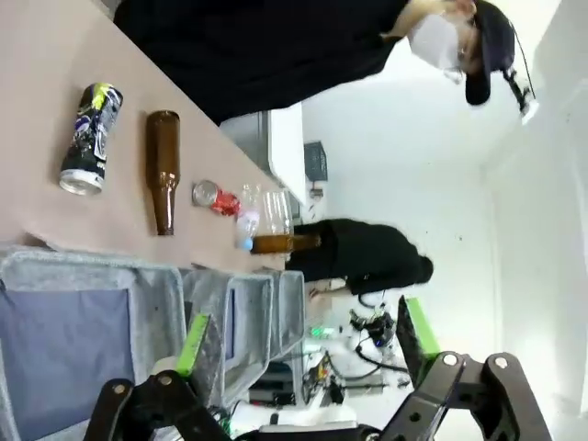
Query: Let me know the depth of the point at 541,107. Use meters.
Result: 1.78
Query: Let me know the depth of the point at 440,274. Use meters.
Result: 3.22
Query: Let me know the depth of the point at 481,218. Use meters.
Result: 3.14
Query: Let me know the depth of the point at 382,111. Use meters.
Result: 2.70
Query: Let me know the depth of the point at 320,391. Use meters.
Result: 2.24
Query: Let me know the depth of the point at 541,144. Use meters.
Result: 1.90
